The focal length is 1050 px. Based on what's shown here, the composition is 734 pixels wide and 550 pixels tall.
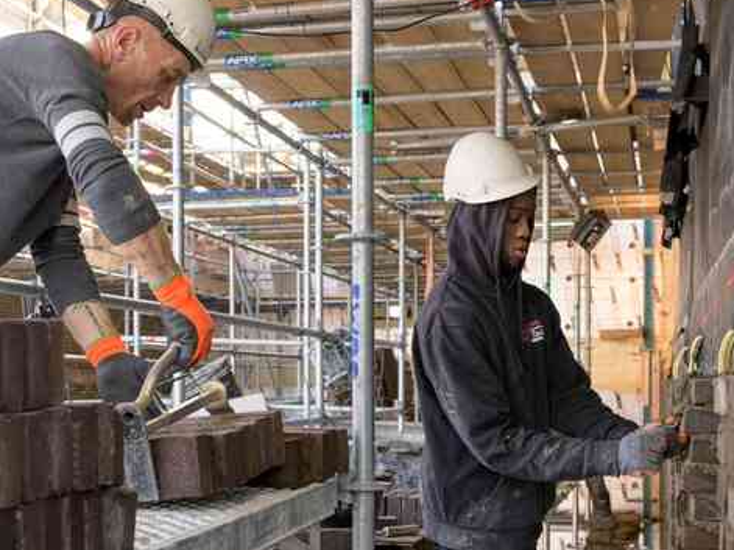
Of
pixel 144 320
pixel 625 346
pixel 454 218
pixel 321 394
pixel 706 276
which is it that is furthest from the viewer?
pixel 144 320

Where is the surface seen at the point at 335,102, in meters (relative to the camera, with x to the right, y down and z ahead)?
(-0.22, -1.22, 7.39)

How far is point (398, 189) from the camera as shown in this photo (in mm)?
11639

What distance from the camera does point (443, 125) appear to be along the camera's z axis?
8.47 metres

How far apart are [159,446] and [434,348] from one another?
0.95 m

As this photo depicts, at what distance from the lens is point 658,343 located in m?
13.4

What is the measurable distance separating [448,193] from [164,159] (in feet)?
25.8

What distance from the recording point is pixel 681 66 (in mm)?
4522

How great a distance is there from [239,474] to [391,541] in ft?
9.70

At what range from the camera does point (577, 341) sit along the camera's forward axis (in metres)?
10.8

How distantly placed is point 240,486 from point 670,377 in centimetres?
423

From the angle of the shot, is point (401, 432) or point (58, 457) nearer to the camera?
point (58, 457)

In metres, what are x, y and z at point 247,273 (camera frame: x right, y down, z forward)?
(-2.19, -0.03, 19.13)

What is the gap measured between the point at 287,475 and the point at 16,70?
72.6 inches

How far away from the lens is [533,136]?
8.84m

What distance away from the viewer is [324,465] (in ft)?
14.0

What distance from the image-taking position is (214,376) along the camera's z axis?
203 inches

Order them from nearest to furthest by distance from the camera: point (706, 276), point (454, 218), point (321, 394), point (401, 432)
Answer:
point (454, 218) → point (706, 276) → point (321, 394) → point (401, 432)

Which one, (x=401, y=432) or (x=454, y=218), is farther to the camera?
(x=401, y=432)

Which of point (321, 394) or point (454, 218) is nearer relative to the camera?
point (454, 218)

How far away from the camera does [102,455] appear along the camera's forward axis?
2.57m

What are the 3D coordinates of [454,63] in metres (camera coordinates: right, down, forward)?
(0.57, -1.39, 6.86)

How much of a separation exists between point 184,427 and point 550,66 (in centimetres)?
406
